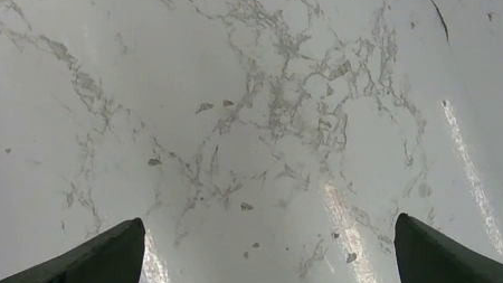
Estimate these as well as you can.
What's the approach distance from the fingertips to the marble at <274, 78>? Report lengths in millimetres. ~229 mm
